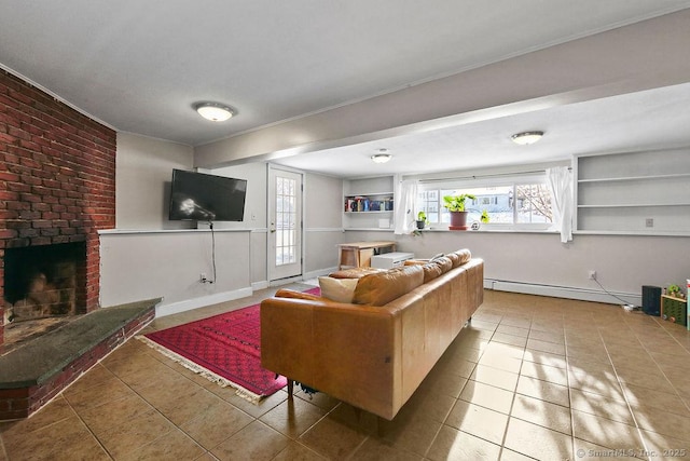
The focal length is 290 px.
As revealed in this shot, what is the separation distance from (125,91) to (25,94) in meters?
0.67

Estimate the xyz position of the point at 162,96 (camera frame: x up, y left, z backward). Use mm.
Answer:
(1174, 1604, -2553)

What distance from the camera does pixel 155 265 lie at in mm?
3529

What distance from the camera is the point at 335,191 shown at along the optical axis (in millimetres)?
6801

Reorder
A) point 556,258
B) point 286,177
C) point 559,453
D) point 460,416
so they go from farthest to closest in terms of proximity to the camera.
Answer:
point 286,177 → point 556,258 → point 460,416 → point 559,453

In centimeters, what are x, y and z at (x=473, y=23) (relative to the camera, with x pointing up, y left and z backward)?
(114, -71, -160)

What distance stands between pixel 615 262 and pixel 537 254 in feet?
3.13

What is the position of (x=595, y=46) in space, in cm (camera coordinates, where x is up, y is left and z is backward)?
(105, -144, -167)

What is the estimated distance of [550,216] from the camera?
4879 mm

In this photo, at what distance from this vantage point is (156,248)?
354 cm

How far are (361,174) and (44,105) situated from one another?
16.2ft

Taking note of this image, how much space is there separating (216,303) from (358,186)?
413cm

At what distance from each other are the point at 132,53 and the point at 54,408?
232cm

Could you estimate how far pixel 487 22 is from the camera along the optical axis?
5.22 feet

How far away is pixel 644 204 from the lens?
4055 millimetres

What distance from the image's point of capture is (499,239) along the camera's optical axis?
5.13 m

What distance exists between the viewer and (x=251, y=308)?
3.88 m

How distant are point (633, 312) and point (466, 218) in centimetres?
259

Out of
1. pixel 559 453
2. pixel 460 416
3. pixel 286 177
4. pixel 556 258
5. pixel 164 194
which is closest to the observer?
pixel 559 453

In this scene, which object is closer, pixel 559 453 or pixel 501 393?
pixel 559 453

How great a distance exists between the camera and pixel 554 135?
346cm

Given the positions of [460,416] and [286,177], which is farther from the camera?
[286,177]

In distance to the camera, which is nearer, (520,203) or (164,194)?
(164,194)
